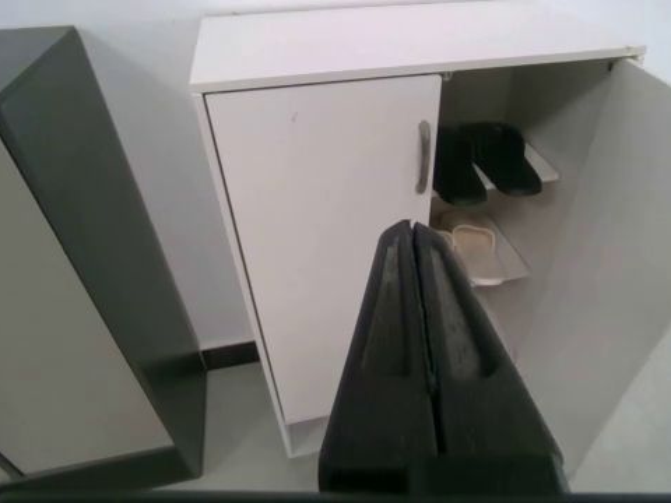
Input: How far does pixel x=647, y=236 lie from the point of view of this shot?
a) 98.5cm
b) 196.6cm
c) 49.3cm
Output: c)
Input: how much deeper in the frame is pixel x=640, y=329 than pixel x=380, y=133
a) 7.0cm
b) 4.1cm
Output: a)
Input: What's the depth to pixel x=78, y=189?
a) 54.3cm
b) 30.3cm
Output: a)
Input: So how far away from us is pixel x=118, y=98 in this picture?
a) 32.9cm
b) 46.6cm
c) 93.5cm
d) 66.0cm
Output: d)
Input: Find the depth of pixel x=557, y=377.
a) 35.7cm
b) 151.0cm
c) 17.4cm
d) 73.5cm
Output: d)
